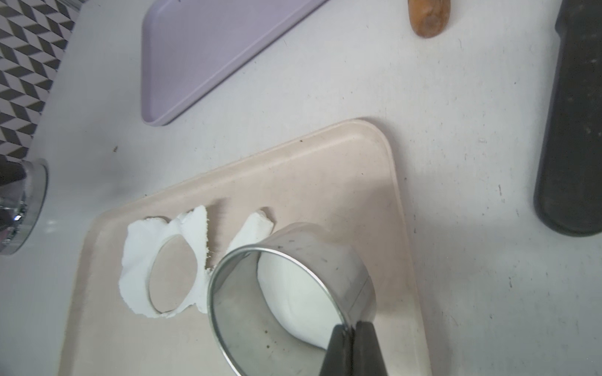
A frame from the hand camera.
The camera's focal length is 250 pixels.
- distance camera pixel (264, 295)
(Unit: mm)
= 130
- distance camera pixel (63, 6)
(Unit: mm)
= 610
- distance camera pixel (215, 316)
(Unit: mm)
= 118
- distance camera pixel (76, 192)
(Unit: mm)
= 375
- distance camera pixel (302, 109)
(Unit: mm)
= 215
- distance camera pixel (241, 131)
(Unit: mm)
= 244
